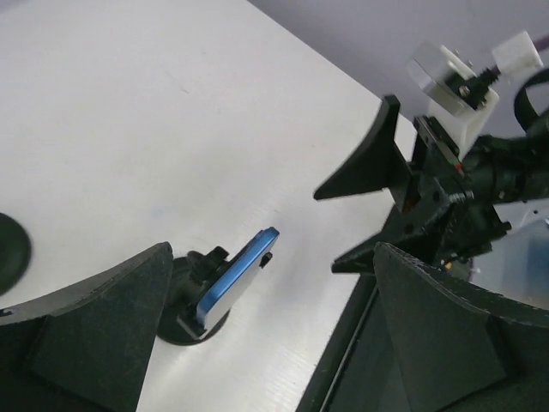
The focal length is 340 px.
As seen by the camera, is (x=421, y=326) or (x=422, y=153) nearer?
(x=421, y=326)

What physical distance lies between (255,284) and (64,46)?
0.474 meters

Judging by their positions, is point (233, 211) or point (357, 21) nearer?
point (233, 211)

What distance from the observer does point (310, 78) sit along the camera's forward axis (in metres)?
0.673

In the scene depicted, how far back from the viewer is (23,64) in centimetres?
48.9

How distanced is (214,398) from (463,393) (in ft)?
1.289

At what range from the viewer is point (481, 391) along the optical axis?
72 mm

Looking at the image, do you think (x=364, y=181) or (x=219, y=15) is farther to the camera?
(x=219, y=15)

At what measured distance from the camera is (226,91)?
59.2 centimetres

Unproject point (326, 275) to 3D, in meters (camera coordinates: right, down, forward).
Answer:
(0.076, 0.098, 0.516)

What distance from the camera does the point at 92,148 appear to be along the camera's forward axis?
47.4cm

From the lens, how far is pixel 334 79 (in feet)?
2.278

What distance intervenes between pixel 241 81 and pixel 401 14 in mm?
332

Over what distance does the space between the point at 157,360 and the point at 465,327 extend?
0.403 metres

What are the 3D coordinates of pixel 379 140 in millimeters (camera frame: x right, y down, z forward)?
(95, -65, 310)

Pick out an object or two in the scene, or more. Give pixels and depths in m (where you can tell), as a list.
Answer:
- slim blue slab phone [233, 281]: 0.216 m
- black round-based phone stand [190, 273]
- white counter [129, 112]: 0.515 m

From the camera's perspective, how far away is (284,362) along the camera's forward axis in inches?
17.57

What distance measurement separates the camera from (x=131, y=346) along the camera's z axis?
108 mm
